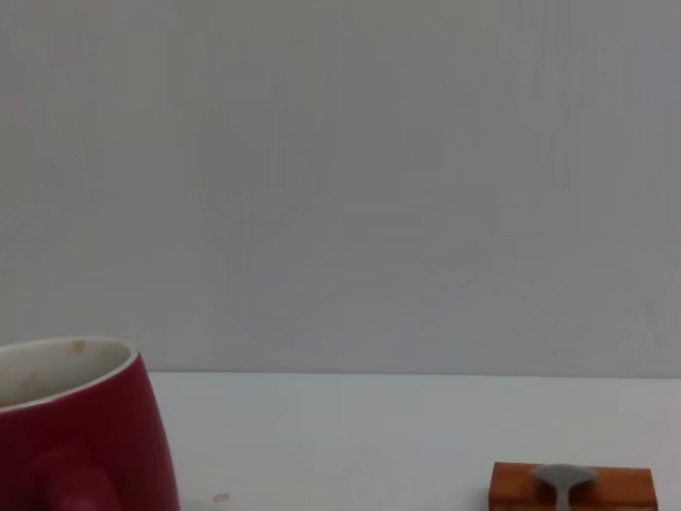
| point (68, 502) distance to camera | 9 in. |
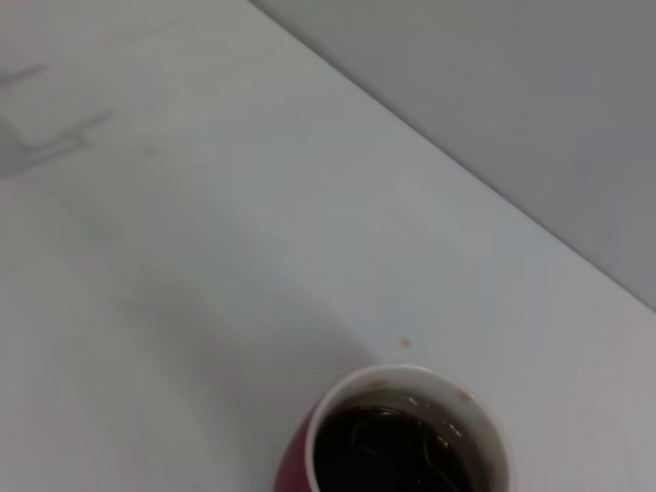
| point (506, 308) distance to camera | 15 in. |
